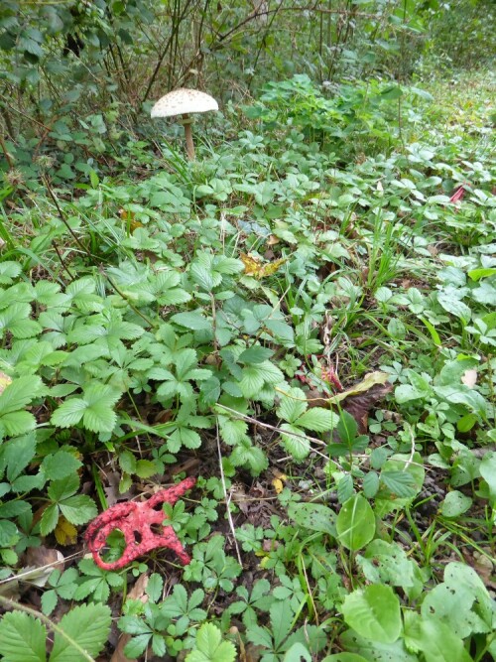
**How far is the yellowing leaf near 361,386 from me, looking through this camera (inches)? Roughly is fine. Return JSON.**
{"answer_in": 25}

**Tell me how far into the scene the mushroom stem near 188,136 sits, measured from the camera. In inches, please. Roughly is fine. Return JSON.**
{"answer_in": 44}

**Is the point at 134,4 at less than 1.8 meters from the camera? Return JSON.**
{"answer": true}

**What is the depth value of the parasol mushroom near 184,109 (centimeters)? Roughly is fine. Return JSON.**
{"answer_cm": 100}

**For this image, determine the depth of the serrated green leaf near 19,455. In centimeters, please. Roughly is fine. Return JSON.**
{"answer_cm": 46}

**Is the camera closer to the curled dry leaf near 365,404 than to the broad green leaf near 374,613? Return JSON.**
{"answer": false}

